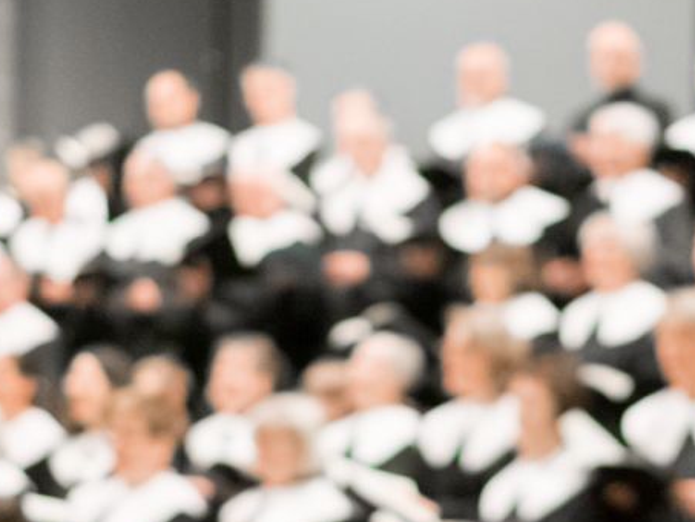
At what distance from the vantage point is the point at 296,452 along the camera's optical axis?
5.35m

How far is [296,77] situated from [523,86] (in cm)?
132

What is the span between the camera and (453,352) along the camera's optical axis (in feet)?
18.5

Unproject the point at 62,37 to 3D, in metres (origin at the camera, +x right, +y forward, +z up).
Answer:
(-1.32, 8.05, 1.03)

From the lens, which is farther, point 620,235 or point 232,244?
point 232,244

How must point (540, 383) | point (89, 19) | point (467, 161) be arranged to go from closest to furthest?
point (540, 383) < point (467, 161) < point (89, 19)

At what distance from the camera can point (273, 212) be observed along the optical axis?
6933 millimetres

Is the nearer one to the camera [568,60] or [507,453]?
[507,453]

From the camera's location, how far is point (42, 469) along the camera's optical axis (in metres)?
6.16

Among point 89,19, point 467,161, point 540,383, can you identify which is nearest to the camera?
point 540,383

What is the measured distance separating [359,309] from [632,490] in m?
1.97

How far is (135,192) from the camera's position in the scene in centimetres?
714

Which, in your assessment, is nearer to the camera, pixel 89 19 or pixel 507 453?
pixel 507 453

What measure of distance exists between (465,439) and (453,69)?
110 inches

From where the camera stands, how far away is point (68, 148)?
7641 mm

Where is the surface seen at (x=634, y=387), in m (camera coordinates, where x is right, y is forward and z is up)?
(0.92, 5.43, -0.41)

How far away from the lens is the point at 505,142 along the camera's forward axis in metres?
6.69

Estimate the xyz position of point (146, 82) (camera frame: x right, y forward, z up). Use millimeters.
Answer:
(-932, 8023, 829)

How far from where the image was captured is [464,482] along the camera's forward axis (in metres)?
5.45

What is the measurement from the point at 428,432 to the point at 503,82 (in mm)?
2034

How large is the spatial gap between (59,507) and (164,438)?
0.43 metres

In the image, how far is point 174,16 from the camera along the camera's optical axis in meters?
8.46

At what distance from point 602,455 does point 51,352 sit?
260 centimetres
